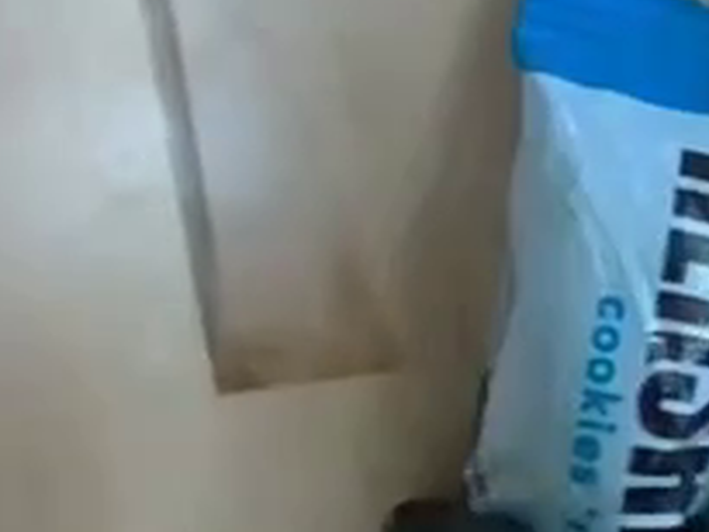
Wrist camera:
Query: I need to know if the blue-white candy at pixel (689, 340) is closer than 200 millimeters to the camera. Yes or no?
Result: yes
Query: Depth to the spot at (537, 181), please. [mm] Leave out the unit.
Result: 87
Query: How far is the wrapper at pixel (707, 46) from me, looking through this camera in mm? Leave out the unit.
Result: 86
